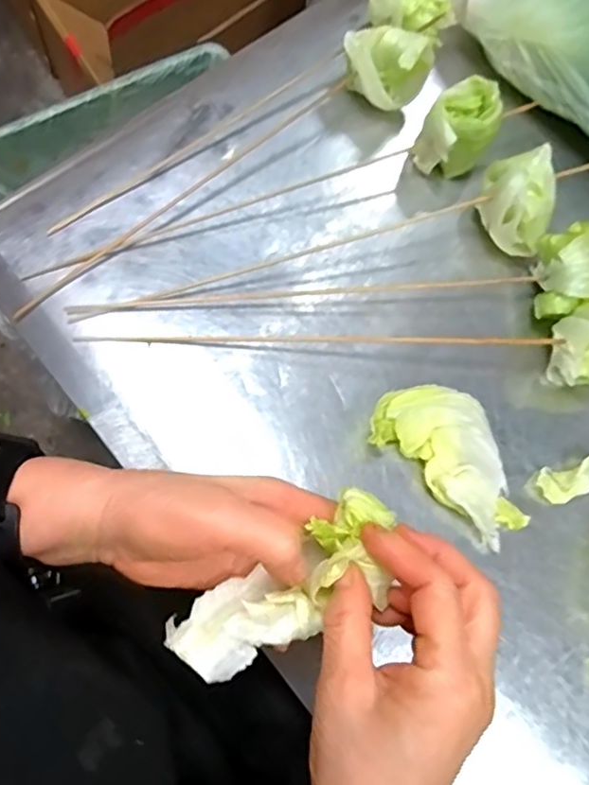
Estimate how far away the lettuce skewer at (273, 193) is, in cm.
42.2
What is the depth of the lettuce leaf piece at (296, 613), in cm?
28.2
